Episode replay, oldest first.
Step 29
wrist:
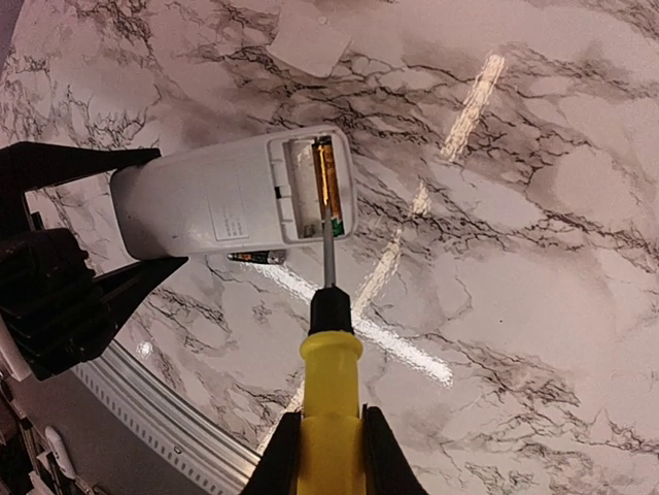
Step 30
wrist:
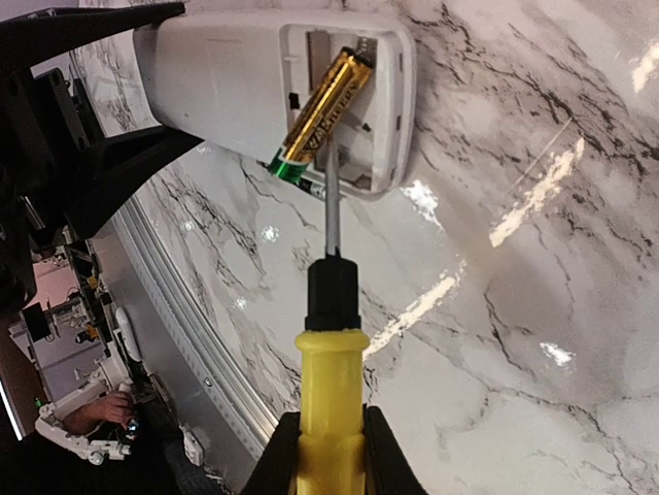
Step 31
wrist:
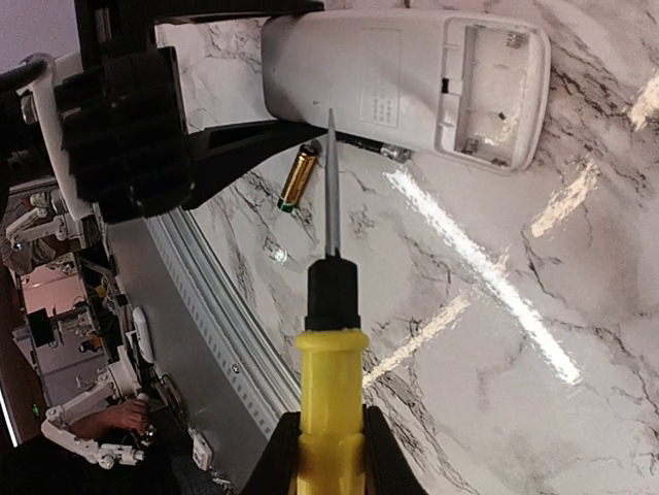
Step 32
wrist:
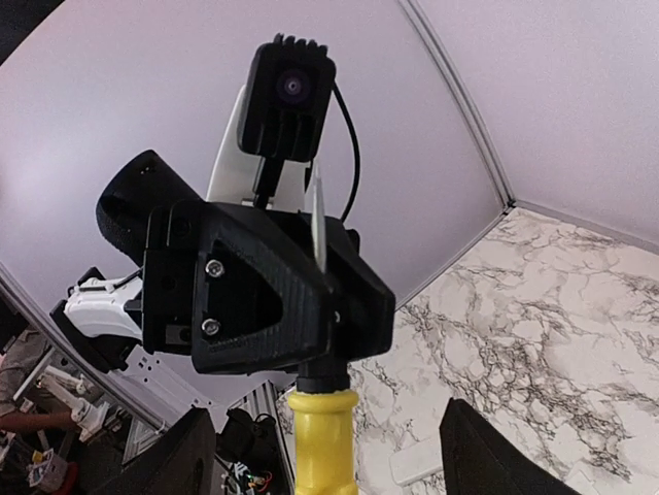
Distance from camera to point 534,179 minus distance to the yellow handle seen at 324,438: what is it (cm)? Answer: roughly 59.7cm
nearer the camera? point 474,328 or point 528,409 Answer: point 528,409
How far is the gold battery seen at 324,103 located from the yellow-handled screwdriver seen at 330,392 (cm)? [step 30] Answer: roughly 7.2cm
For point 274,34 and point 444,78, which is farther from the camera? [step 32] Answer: point 444,78
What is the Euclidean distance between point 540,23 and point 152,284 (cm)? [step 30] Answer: roughly 38.5cm
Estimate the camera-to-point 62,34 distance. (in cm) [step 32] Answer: roughly 47.5cm
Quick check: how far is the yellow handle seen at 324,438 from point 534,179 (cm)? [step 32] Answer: roughly 78.2cm
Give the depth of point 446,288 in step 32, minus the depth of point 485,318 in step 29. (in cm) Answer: 48.3cm
